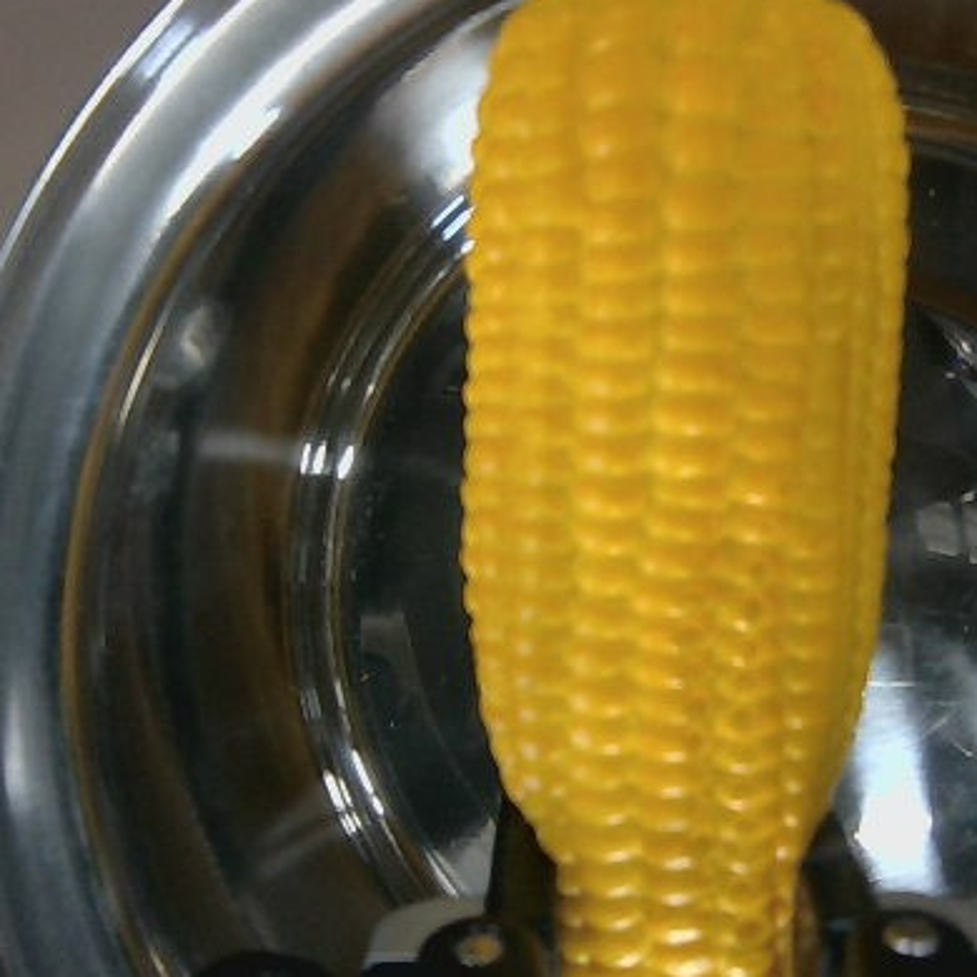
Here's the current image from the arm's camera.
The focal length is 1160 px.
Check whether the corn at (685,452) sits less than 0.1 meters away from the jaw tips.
yep

